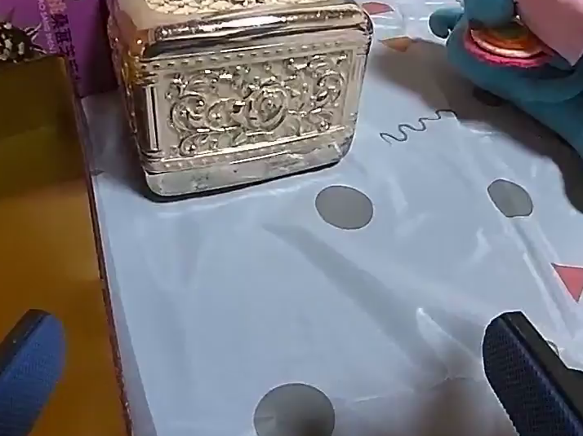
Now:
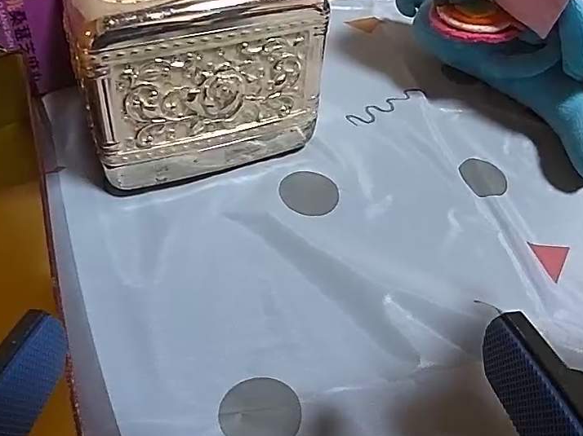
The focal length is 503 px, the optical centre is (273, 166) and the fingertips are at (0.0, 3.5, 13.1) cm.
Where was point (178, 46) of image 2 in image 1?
[227, 59]
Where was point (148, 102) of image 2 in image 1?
[194, 112]
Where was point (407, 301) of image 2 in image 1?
[436, 314]
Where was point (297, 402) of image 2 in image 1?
[331, 408]
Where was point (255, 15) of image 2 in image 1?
[302, 32]
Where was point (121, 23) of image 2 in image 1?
[173, 33]
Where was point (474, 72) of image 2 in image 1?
[505, 95]
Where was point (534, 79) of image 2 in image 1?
[562, 104]
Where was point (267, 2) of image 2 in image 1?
[314, 20]
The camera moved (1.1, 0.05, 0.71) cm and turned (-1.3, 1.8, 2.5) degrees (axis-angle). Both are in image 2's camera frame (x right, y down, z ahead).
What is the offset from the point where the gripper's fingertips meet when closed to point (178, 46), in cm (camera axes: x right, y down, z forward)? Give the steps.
Match in image 1: (227, 59)
Lens distortion: small
Without the rotation = (227, 59) rotated by (1.3, -1.8, -2.5) degrees = (206, 49)
Shift in x = 206 - 178 = 28 px
Pixels from centre = 206 - 273 = -67 px
Depth = (focal length · move right - pixels from centre · move ahead) / shift = (503 · 1.1 - (-67) · 0.71) / 28 = (553.3 - (-47.57)) / 28 = 600.87 / 28 = 21.5 cm
Right of the camera ≈ -4.2 cm
Down from the camera ≈ -5.3 cm
Offset = (right, down, depth) - fingertips = (-4.2, -5.3, 21.5) - (0.0, 3.5, 13.1) = (-4.2, -8.8, 8.4) cm
Between the fingers? no
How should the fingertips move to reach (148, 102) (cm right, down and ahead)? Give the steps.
Match in image 1: (194, 112)
Lens distortion: small
Without the rotation = (194, 112) rotated by (1.3, -1.8, -2.5) degrees = (175, 104)
Shift in x = 175 - 148 = 27 px
Pixels from centre = 175 - 273 = -98 px
Depth = (focal length · move right - pixels from centre · move ahead) / shift = (503 · 1.1 - (-98) · 0.71) / 27 = (553.3 - (-69.58)) / 27 = 622.88 / 27 = 23.1 cm
Right of the camera ≈ -5.9 cm
Down from the camera ≈ -3.0 cm
Offset = (right, down, depth) - fingertips = (-5.9, -3.0, 23.1) - (0.0, 3.5, 13.1) = (-5.9, -6.5, 10.0) cm
Between the fingers? no
